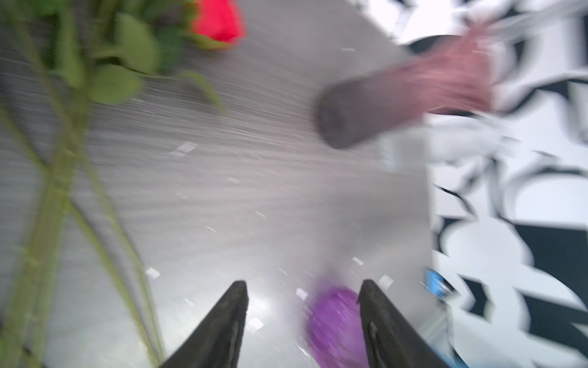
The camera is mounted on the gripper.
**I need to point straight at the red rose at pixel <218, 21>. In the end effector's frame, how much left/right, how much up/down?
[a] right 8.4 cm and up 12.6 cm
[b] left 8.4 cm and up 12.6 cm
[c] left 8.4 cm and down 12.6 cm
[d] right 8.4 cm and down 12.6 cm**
b

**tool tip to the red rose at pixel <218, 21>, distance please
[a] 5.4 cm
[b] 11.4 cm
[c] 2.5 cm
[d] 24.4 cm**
d

